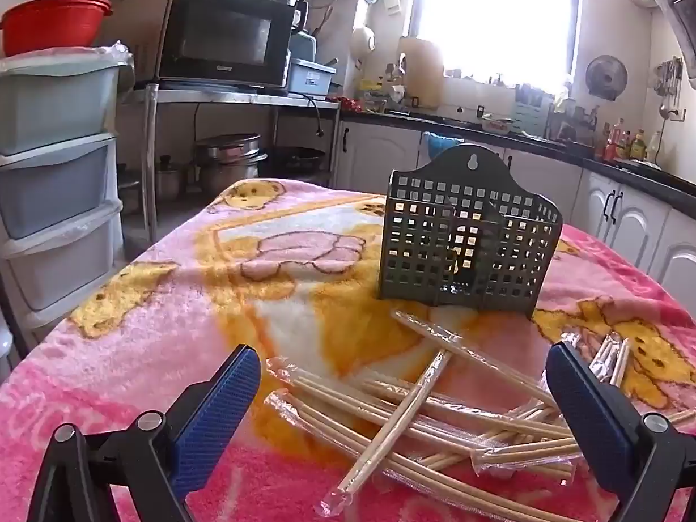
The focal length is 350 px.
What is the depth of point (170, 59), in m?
0.591
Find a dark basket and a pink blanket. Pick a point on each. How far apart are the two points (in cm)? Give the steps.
Dark basket: pixel (465, 238), depth ≈ 34.6 cm
Pink blanket: pixel (276, 268), depth ≈ 37.1 cm
Offset in the image plane ≈ 20.4 cm
Depth offset = 37.1 − 34.6 = 2.5 cm
Total distance = √(offset in the image plane² + depth offset²) = √(20.4² + 2.5²) = 20.6 cm
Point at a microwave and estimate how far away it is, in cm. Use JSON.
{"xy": [185, 30], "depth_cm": 58.7}
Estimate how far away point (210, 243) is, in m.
0.417
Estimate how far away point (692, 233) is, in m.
0.644
